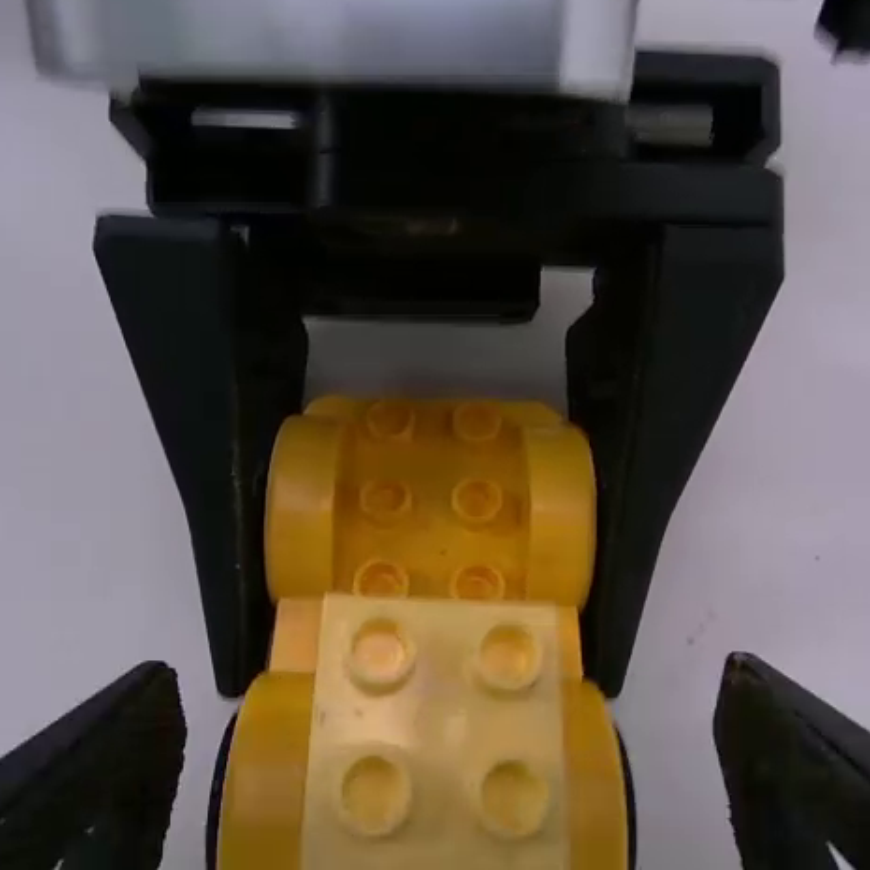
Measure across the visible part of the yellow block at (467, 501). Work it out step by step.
Physical size ≈ 5.2 cm
Edges: (268, 497), (594, 504)
Apparent size = √((594 - 268)² + (504 - 497)²) = 326 px
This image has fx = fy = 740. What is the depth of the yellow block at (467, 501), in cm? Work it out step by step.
Depth = focal length · physical size / apparent size = 740 · 5.2 / 326 = 11.8 cm
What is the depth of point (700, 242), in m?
0.10
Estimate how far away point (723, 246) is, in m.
0.10
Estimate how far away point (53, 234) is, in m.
0.20
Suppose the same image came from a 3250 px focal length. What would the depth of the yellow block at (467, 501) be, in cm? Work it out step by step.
Depth = focal length · physical size / apparent size = 3250 · 5.2 / 326 = 51.8 cm
